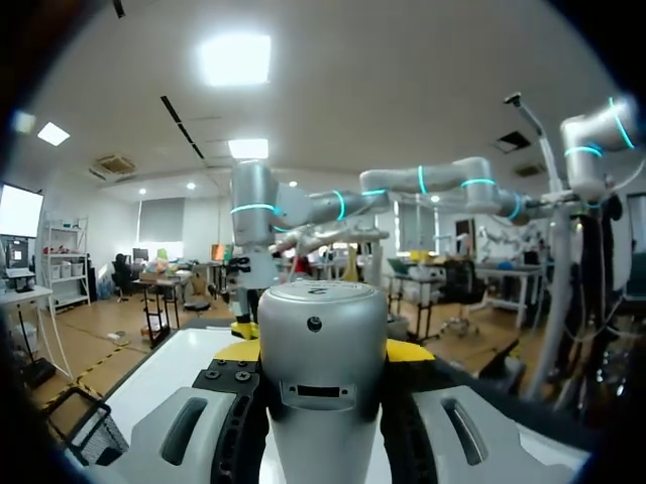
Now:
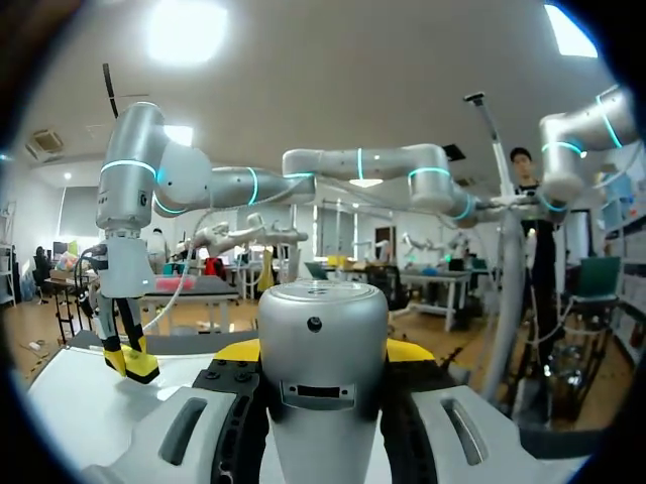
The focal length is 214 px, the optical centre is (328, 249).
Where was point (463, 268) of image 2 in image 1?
[538, 262]
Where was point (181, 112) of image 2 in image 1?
[252, 128]
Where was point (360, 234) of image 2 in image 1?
[441, 228]
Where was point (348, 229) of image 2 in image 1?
[429, 223]
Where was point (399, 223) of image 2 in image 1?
[476, 215]
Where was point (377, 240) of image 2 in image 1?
[457, 233]
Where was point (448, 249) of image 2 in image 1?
[522, 242]
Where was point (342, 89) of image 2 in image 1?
[401, 91]
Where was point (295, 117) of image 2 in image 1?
[363, 121]
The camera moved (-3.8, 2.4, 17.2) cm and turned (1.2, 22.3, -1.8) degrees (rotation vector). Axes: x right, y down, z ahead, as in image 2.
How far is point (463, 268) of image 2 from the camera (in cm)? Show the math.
Same point in image 1: (538, 262)
Lens distortion: too large to triangulate
Estimated depth ≈ 342.7 cm
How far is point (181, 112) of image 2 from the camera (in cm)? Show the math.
Same point in image 1: (252, 128)
Lens distortion: too large to triangulate
Estimated depth ≈ 170.8 cm
